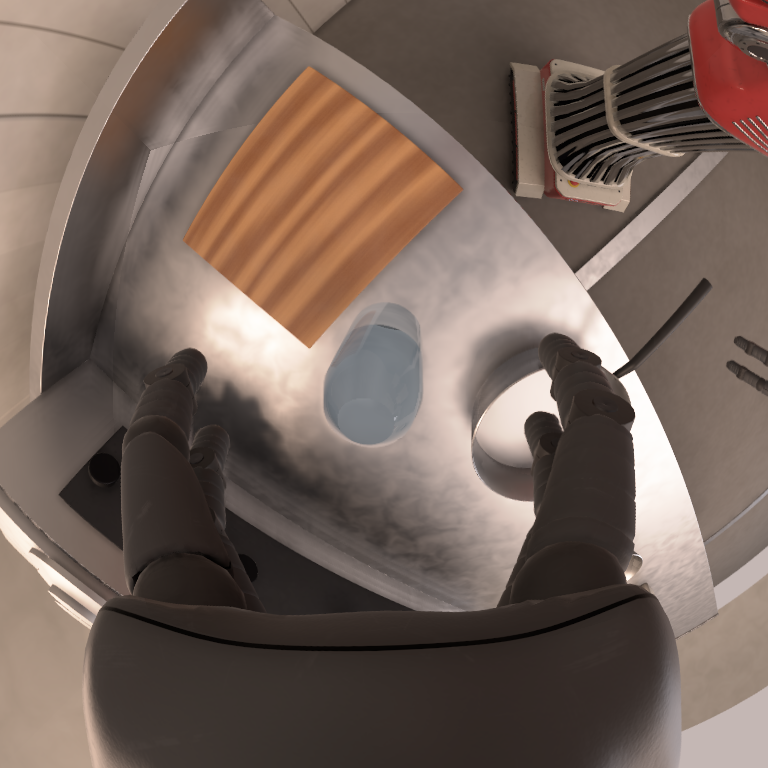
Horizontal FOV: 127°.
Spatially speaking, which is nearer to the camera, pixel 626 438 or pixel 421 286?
pixel 626 438

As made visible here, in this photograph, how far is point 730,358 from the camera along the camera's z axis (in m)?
1.316

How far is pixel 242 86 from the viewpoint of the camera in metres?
0.369

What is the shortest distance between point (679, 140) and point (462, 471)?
906 millimetres

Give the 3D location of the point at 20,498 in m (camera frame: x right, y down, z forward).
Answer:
(-0.675, 0.213, 0.357)

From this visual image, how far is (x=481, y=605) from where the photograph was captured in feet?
3.324

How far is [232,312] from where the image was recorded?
567 mm

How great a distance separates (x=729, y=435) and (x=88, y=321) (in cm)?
332.0

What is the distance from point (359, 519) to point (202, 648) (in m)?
0.837

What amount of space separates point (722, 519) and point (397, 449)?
3.731m

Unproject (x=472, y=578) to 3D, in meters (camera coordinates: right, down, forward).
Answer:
(0.270, 0.593, 0.914)

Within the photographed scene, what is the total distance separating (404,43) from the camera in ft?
2.862

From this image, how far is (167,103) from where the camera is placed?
12.59 inches

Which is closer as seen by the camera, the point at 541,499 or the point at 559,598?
the point at 559,598

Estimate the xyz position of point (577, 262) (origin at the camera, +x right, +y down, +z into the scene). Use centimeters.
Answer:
(82.1, -51.6, 124.5)

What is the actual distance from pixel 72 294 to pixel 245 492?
0.610 meters

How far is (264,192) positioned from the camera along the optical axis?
0.442 meters

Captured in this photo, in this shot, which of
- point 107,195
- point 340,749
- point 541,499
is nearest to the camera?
point 340,749

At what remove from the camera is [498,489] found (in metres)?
0.605

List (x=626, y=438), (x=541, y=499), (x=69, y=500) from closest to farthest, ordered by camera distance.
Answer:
1. (x=626, y=438)
2. (x=541, y=499)
3. (x=69, y=500)

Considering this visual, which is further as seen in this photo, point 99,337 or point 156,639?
point 99,337

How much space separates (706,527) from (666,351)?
2.340m

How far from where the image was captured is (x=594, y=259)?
120.9 cm
